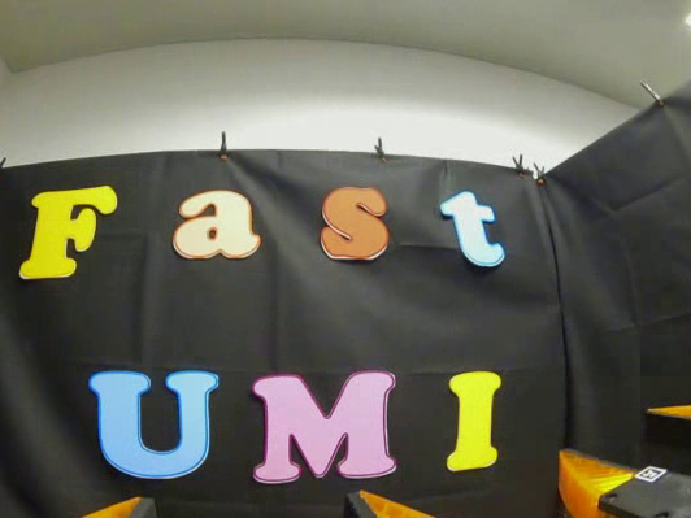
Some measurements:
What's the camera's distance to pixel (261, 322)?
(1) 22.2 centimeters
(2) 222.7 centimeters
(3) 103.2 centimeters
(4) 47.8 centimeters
3
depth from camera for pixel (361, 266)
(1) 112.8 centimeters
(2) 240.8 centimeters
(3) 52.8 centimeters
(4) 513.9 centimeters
1
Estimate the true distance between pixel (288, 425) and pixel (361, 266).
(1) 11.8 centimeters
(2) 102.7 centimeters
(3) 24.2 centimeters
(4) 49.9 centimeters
4
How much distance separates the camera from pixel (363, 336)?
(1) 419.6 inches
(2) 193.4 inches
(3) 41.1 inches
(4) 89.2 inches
3
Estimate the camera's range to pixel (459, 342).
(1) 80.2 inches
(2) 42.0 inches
2
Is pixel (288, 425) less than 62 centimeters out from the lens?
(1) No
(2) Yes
1
